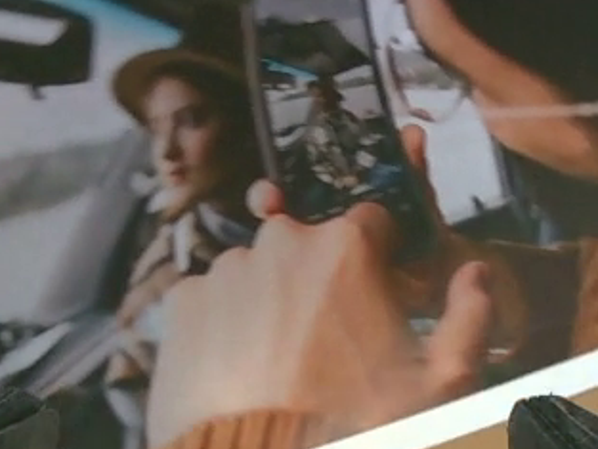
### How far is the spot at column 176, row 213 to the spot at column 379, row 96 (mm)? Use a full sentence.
The direct distance between the spot at column 176, row 213 and the spot at column 379, row 96 works out to 128 mm.

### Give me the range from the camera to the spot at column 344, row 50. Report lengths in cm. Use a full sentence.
Along the camera's viewing axis, the spot at column 344, row 50 is 48.3 cm out.

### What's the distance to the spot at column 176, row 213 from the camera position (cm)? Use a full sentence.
The range from the camera to the spot at column 176, row 213 is 45.3 cm.

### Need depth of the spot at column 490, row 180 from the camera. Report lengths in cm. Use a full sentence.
The spot at column 490, row 180 lies at roughly 43.0 cm from the camera.

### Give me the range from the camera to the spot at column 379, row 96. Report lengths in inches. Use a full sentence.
The spot at column 379, row 96 is at a depth of 18.4 in.

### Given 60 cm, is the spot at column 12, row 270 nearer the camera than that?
Yep

